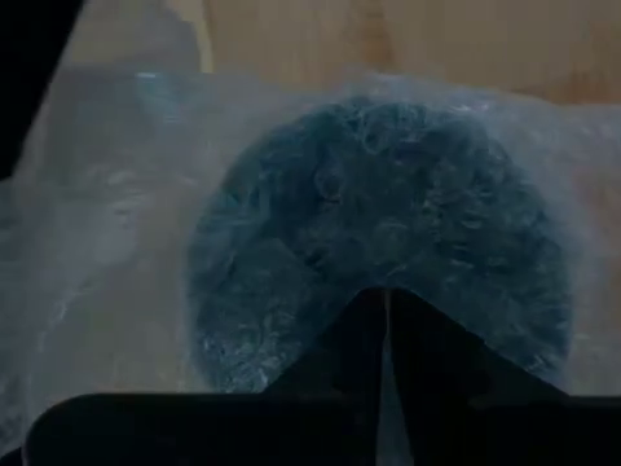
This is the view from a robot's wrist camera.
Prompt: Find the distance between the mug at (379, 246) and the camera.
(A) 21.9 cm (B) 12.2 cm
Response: B

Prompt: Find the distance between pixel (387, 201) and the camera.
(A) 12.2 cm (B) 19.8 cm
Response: A

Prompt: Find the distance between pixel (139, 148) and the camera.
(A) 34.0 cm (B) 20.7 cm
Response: B

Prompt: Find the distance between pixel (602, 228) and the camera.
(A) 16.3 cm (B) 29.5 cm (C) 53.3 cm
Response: A

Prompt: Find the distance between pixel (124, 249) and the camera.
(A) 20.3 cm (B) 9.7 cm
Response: A

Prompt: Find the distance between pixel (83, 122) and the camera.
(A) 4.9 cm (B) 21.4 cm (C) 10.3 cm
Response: B

